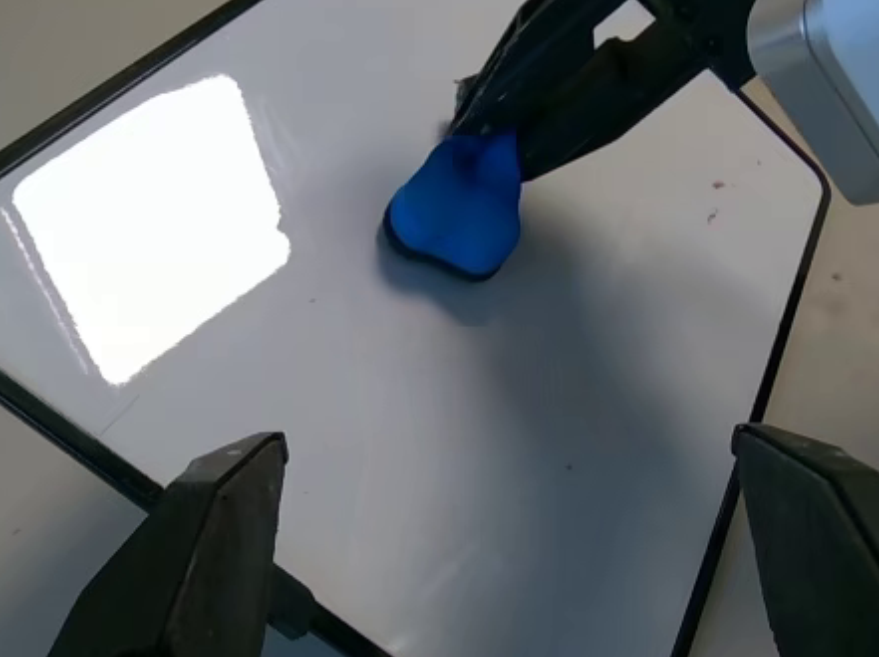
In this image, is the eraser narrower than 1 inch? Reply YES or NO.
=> NO
